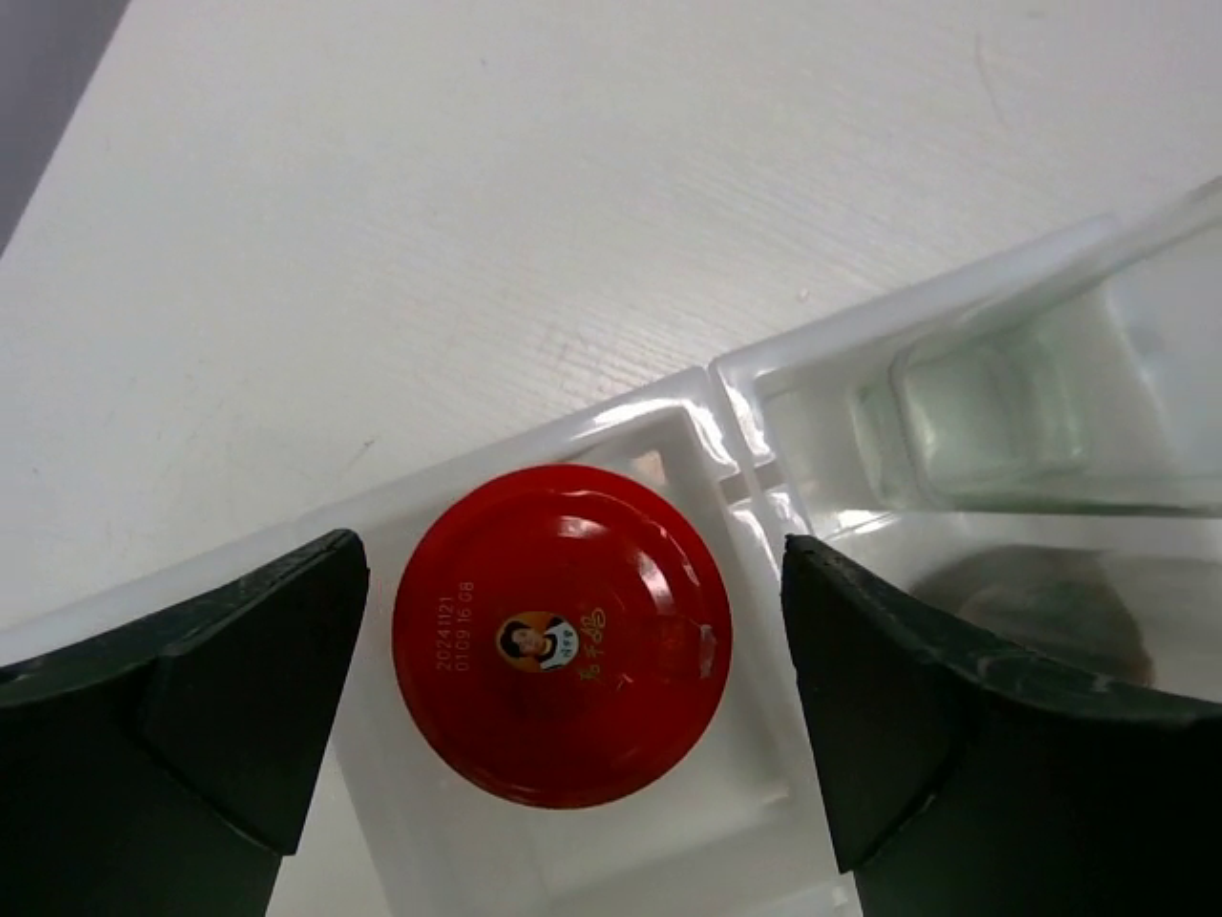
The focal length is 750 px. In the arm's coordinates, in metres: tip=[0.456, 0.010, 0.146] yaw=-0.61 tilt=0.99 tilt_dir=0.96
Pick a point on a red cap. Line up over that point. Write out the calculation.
Red cap: at (564, 631)
Spot straight below the gripper: (569, 550)
Error right in the picture ≈ -0.001 m
Error up in the picture ≈ -0.015 m
Picture right, in the arm's axes = (cos(yaw), sin(yaw)) = (cos(-0.61), sin(-0.61)) = (0.820, -0.573)
Picture up, in the arm's axes = (-sin(yaw), cos(yaw)) = (0.573, 0.820)
Move = error right · picture right + error up · picture up = -0.001 · (0.820, -0.573) + (-0.015) · (0.573, 0.820) = (-0.009, -0.012) m
Goal = tip + move = (0.456, 0.010) + (-0.009, -0.012) = (0.447, -0.002) m
Length of the move = √((-0.009)² + (-0.012)²) = 0.015 m
Lined up before the move (within 0.02 m)? 0.015 < 0.02, so yes
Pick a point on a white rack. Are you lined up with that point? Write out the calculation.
White rack: at (755, 430)
Spot straight below the gripper: (569, 550)
Error right in the picture ≈ 0.049 m
Error up in the picture ≈ 0.032 m
Picture right, in the arm's axes = (cos(yaw), sin(yaw)) = (cos(-0.61), sin(-0.61)) = (0.820, -0.573)
Picture up, in the arm's axes = (-sin(yaw), cos(yaw)) = (0.573, 0.820)
Move = error right · picture right + error up · picture up = 0.049 · (0.820, -0.573) + 0.032 · (0.573, 0.820) = (0.059, -0.002) m
Goal = tip + move = (0.456, 0.010) + (0.059, -0.002) = (0.515, 0.008) m
Length of the move = √(0.059² + (-0.002)²) = 0.059 m
Lined up (within 0.02 m)? 0.059 ≥ 0.02, so no
